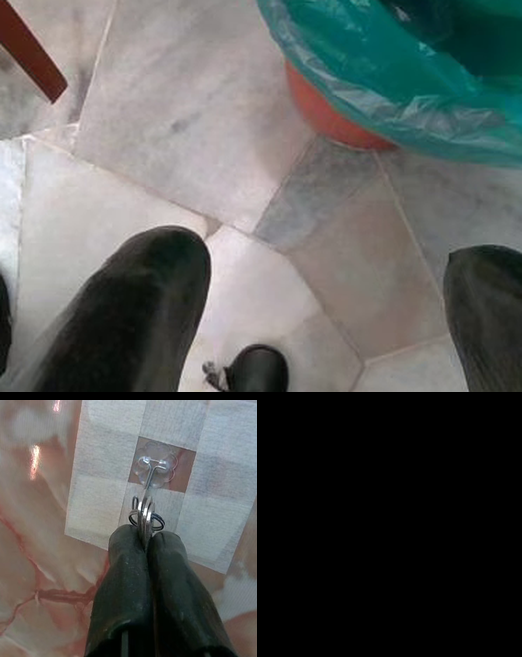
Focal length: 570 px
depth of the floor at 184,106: 67.1 cm
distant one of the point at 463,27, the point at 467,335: the point at 463,27
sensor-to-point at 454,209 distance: 65.8 cm
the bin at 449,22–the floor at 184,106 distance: 31.3 cm
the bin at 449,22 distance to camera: 61.7 cm
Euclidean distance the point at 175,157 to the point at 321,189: 17.3 cm
